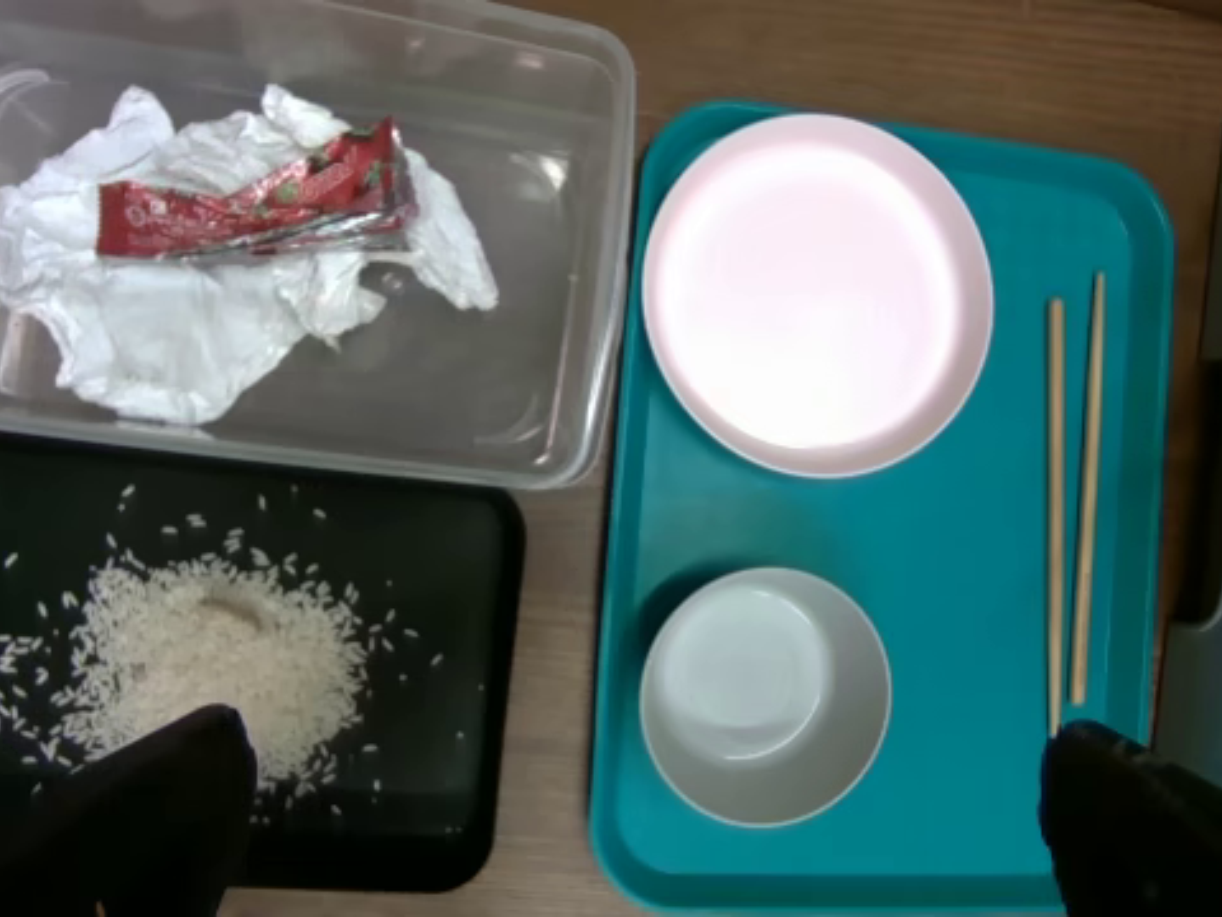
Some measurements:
> Suppose the image were accidentally flipped top-to-bottom. On which side of centre would the teal tray located at (x=922, y=533) then be, left or right?
right
> Which way should the red shiny foil-like wrapper slide to get closer to the centre of the photo, right or left?
right
> If air were blown at the red shiny foil-like wrapper from the photo's middle outward, which way would the red shiny foil-like wrapper be pushed, right or left?
left
